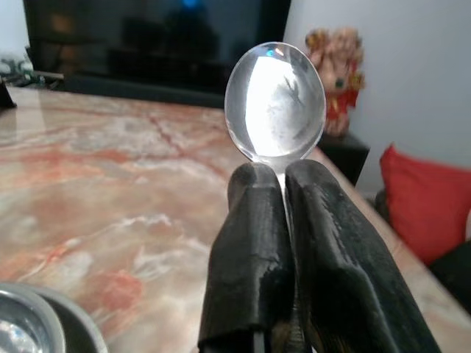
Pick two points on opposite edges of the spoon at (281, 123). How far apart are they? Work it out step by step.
Physical size ≈ 4.2 cm
Opposite edges: (225, 96), (317, 141)
Size in the image = √((317 - 225)² + (141 - 96)²) = 102 px
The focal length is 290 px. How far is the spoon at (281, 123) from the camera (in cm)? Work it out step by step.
Depth = focal length · physical size / size in the image = 290 · 4.2 / 102 = 11.9 cm
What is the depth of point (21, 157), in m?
0.45
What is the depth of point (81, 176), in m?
0.42
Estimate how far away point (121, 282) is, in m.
0.27
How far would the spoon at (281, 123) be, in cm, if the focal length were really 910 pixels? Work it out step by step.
Depth = focal length · physical size / size in the image = 910 · 4.2 / 102 = 37.5 cm
